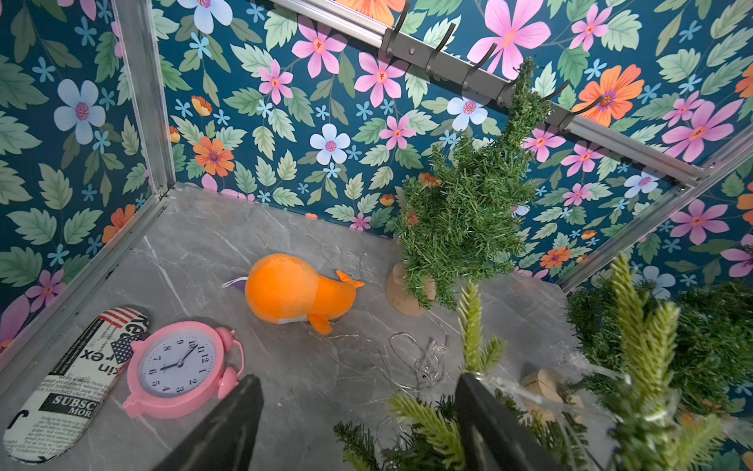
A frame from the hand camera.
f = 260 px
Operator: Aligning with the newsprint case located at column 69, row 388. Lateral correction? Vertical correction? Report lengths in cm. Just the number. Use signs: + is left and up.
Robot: 32.9, -18.5
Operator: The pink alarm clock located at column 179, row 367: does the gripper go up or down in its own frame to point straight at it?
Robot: down
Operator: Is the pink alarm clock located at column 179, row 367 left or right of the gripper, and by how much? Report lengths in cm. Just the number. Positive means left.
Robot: 24.0
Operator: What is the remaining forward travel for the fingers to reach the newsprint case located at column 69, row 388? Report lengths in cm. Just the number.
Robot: 12.8
